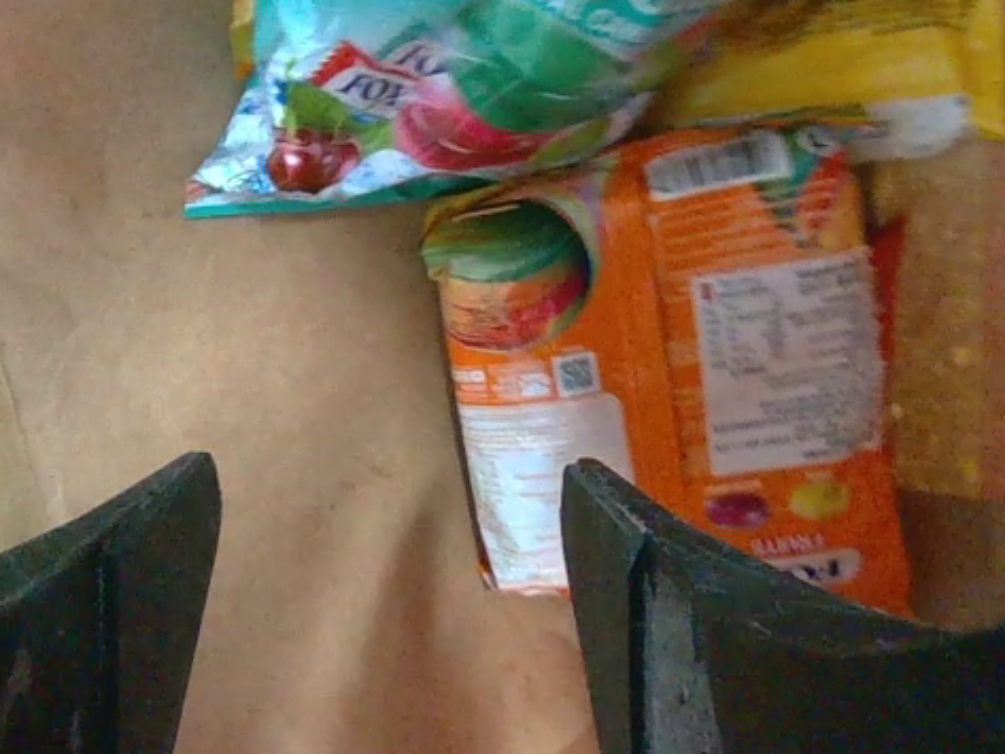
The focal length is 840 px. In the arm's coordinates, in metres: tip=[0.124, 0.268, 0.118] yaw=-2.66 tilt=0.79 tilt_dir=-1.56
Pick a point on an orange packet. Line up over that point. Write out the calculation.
Orange packet: pixel (714, 366)
Where the gripper would land: (251, 356)
Offset right in the image ~ 0.119 m
Offset up in the image ~ 0.000 m
Image right, in the arm's axes = (cos(yaw), sin(yaw)) = (cos(-2.66), sin(-2.66)) = (-0.886, -0.463)
Image up, in the arm's axes = (-sin(yaw), cos(yaw)) = (0.463, -0.886)
Move = offset right * image right + offset up * image up = 0.119 * (-0.886, -0.463) + 0.000 * (0.463, -0.886) = (-0.105, -0.055) m
Goal = tip + move = (0.124, 0.268) + (-0.105, -0.055) = (0.019, 0.213) m
Length of the move = sqrt((-0.105)**2 + (-0.055)**2) = 0.119 m
Lined up already (within 0.02 m)? 0.119 >= 0.02, so no
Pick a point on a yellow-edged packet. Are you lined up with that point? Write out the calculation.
Yellow-edged packet: pixel (908, 47)
Where the gripper would land: (251, 356)
Offset right in the image ~ 0.182 m
Offset up in the image ~ 0.092 m
Image right, in the arm's axes = (cos(yaw), sin(yaw)) = (cos(-2.66), sin(-2.66)) = (-0.886, -0.463)
Image up, in the arm's axes = (-sin(yaw), cos(yaw)) = (0.463, -0.886)
Move = offset right * image right + offset up * image up = 0.182 * (-0.886, -0.463) + 0.092 * (0.463, -0.886) = (-0.119, -0.166) m
Goal = tip + move = (0.124, 0.268) + (-0.119, -0.166) = (0.005, 0.102) m
Length of the move = sqrt((-0.119)**2 + (-0.166)**2) = 0.204 m
Lined up (within 0.02 m)? 0.204 >= 0.02, so no
